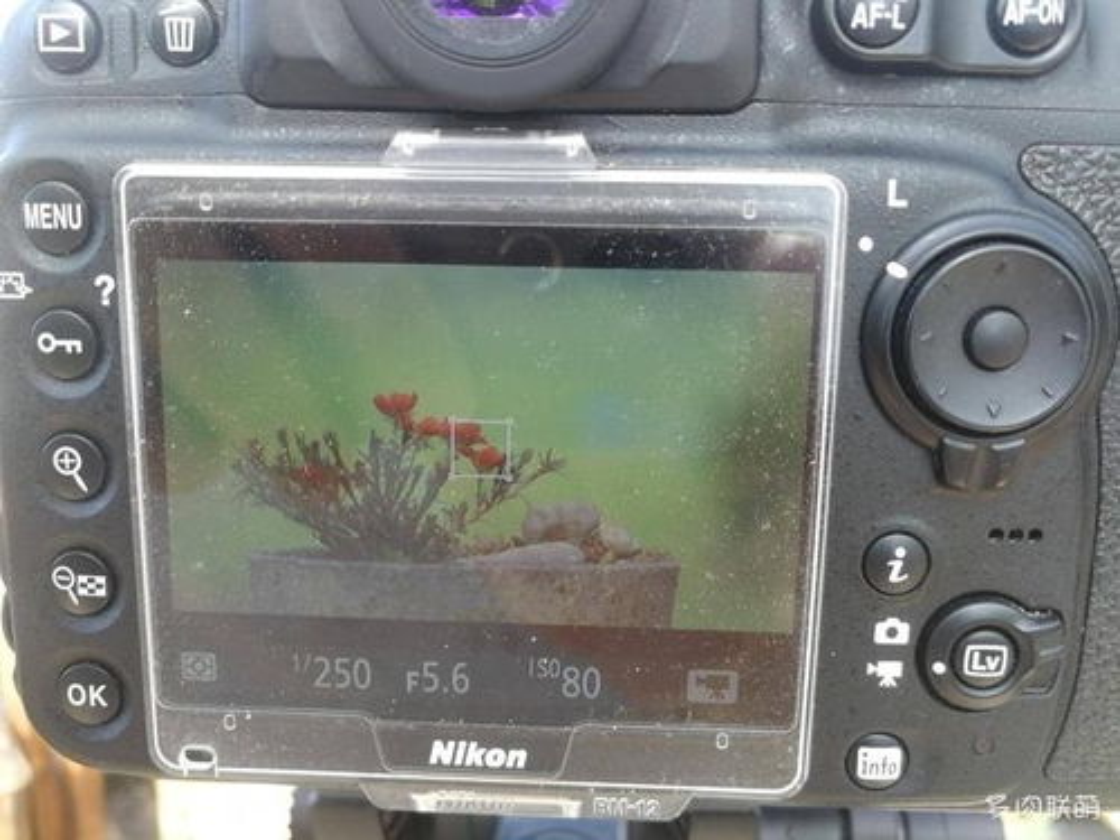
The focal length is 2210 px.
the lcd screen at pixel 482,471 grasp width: 6.7 cm
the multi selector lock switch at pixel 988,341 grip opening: 2.4 cm
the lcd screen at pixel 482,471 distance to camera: 22.3 cm
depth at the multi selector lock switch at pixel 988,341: 21.8 cm
